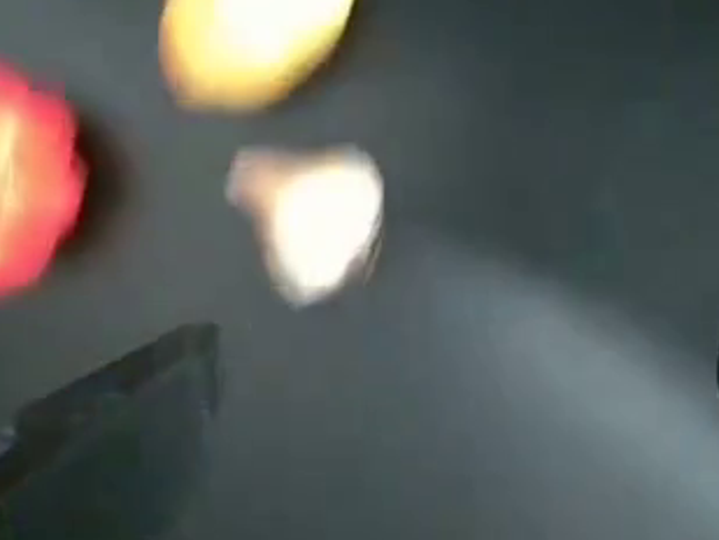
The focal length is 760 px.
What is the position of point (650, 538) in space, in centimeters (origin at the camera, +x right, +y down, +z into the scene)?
(12.6, 11.6, 32.5)

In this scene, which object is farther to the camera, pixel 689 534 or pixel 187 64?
pixel 689 534

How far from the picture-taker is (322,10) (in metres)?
0.27

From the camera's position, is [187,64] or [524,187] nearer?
[187,64]

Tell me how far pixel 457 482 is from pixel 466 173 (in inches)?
5.25

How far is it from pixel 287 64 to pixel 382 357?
0.423 feet

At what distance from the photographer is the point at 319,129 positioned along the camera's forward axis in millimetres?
315

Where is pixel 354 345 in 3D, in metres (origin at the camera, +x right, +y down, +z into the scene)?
(-0.001, 0.032, 0.326)

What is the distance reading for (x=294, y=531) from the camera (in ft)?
1.11

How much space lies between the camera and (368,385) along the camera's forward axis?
0.33m

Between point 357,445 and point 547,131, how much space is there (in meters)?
0.16

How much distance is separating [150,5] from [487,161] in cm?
15.5

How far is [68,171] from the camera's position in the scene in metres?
0.29

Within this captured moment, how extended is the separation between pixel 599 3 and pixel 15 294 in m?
0.28

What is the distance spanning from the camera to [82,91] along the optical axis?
1.058ft

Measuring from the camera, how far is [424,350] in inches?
12.75

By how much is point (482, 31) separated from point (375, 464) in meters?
0.19

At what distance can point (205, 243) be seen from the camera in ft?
1.07

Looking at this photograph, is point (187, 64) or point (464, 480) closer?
point (187, 64)

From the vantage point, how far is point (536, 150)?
30.8 centimetres

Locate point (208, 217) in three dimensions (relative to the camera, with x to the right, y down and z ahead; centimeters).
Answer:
(-6.3, -2.3, 32.5)
